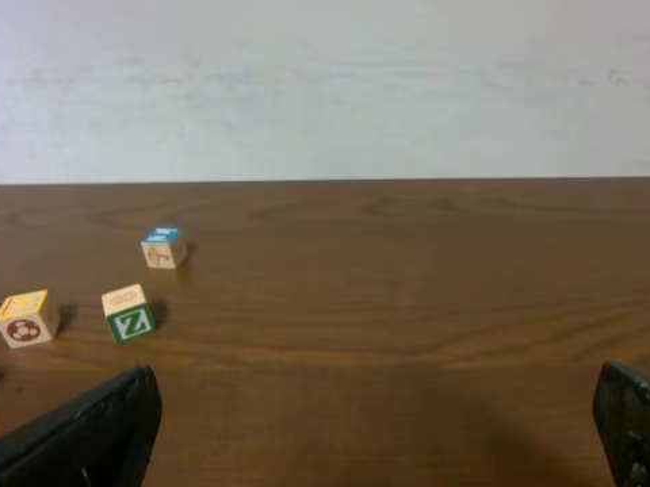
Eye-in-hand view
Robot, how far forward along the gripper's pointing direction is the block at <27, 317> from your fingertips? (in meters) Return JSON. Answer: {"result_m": 0.207}
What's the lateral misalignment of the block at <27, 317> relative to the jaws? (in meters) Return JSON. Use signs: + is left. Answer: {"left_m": 0.264}
